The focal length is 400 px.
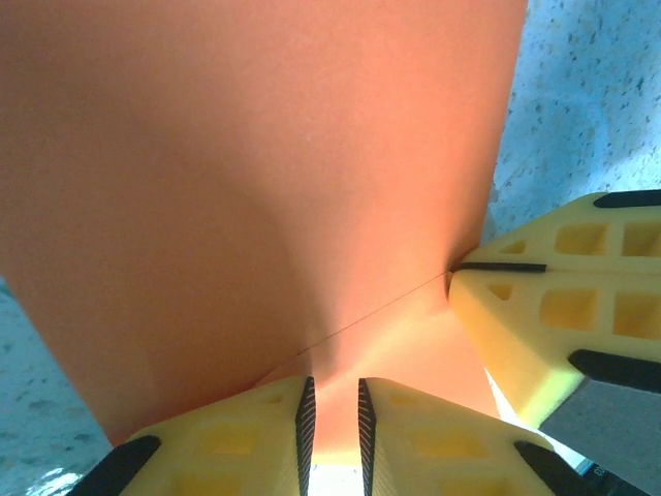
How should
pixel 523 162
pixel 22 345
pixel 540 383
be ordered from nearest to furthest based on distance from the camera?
1. pixel 22 345
2. pixel 540 383
3. pixel 523 162

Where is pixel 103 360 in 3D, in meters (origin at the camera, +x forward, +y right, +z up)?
(0.064, -0.036, -0.018)

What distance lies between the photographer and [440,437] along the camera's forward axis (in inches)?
2.63

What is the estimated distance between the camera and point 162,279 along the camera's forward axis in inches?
2.55

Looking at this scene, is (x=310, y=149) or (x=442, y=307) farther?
(x=442, y=307)

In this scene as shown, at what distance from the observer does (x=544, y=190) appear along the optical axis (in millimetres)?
122

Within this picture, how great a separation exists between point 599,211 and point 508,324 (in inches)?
1.49

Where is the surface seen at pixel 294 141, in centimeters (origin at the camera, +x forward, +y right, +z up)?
(6.8, -0.6, 1.8)

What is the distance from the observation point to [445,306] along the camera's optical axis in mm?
113

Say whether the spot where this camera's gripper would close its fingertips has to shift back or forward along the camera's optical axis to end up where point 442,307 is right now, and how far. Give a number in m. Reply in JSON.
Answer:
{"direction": "forward", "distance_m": 0.020}

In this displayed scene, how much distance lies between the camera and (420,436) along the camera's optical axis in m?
0.067

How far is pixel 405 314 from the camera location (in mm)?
105

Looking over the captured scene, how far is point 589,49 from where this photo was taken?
0.107 metres

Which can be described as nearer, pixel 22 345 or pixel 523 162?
pixel 22 345

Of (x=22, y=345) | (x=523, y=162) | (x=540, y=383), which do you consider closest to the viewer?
(x=22, y=345)

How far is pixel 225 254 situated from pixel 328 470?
3.08 inches

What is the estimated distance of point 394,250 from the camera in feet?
0.305

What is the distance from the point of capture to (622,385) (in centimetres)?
6.8

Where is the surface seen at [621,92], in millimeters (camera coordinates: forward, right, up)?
(126, 92, 49)

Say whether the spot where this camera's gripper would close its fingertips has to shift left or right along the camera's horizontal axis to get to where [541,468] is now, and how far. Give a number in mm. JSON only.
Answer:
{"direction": "right", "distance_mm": 28}

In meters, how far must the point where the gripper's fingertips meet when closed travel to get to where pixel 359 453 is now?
0.036

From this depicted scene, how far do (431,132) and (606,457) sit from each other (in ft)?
0.265

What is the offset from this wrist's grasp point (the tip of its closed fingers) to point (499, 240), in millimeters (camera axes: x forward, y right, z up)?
(12, 43, 36)

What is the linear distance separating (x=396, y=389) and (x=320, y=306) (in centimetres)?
2.3

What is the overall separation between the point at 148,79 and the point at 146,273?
0.029 metres

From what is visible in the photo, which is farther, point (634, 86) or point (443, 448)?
point (634, 86)

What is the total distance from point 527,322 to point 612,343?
15 millimetres
